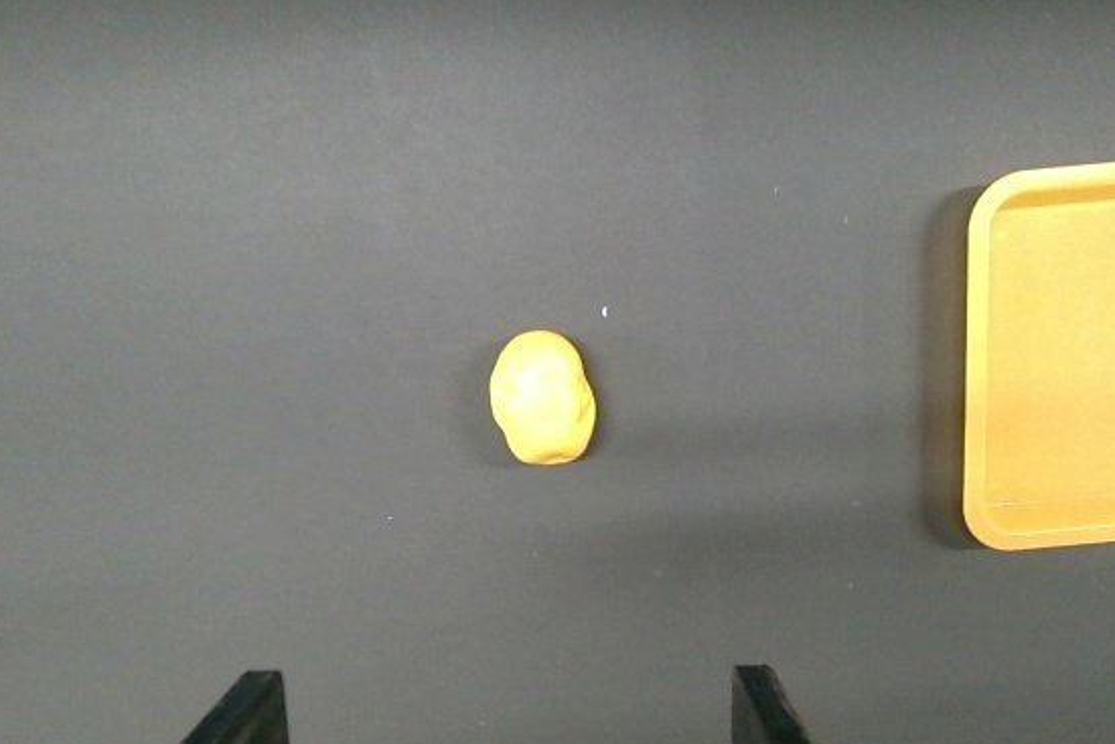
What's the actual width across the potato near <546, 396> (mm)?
71
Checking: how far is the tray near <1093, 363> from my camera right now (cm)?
56
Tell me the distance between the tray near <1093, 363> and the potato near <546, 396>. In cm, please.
39
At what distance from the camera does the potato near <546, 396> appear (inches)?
20
